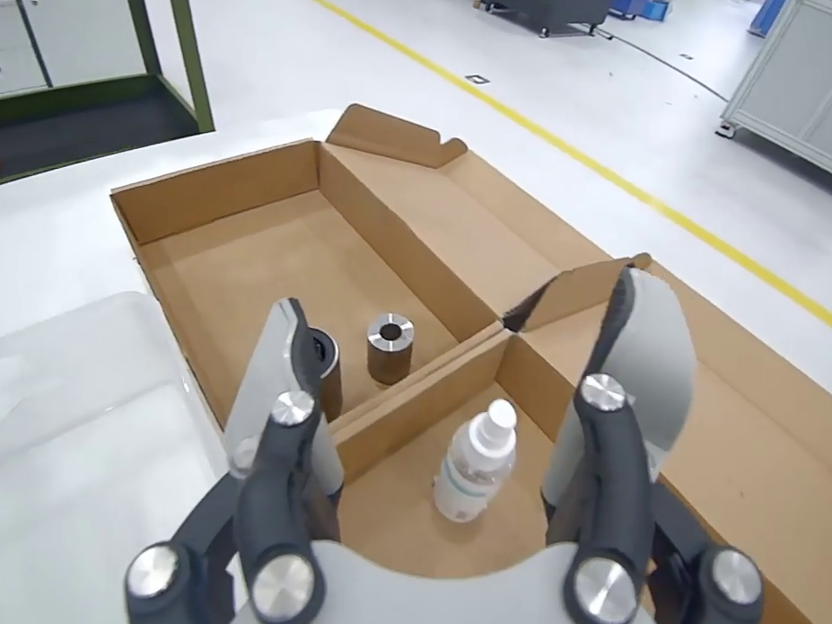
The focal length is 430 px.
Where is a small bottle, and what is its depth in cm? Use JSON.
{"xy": [476, 456], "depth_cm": 23.4}
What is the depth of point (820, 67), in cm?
212.9
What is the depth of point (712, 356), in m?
0.447
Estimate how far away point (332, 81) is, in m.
2.086
